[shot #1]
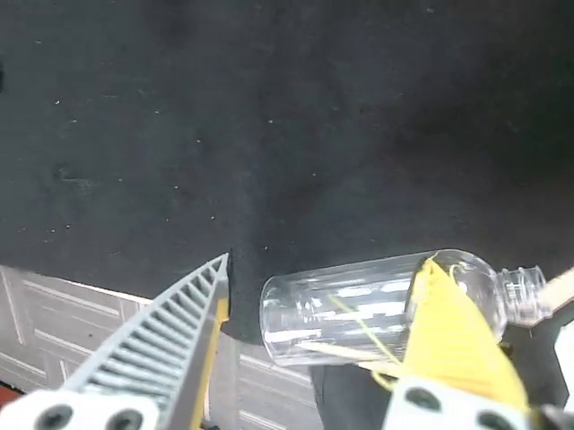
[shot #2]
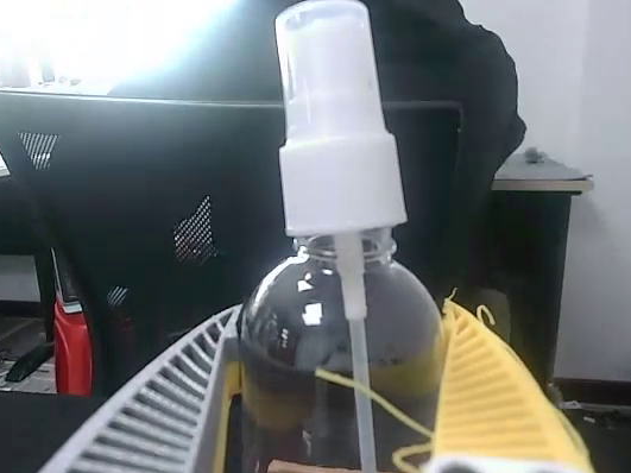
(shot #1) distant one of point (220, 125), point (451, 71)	Point (220, 125).
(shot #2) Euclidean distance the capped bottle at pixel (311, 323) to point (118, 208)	48.3 cm.
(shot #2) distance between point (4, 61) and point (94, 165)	170.8 cm.
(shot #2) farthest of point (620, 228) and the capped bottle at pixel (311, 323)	Point (620, 228).
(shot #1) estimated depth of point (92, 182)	28.1 cm.
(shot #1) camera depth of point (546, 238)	16.9 cm.
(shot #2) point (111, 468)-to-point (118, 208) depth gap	46.5 cm.
